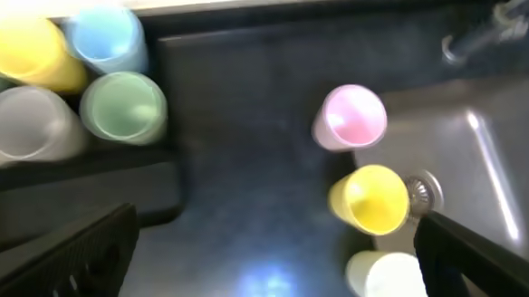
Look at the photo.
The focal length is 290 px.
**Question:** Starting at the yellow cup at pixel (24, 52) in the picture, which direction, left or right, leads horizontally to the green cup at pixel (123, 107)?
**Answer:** right

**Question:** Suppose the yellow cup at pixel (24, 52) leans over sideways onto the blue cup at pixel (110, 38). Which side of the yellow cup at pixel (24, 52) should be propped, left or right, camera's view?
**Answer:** right

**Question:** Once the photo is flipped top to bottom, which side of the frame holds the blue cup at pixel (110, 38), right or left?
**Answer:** left

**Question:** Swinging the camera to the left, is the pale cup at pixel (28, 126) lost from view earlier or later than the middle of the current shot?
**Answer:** later

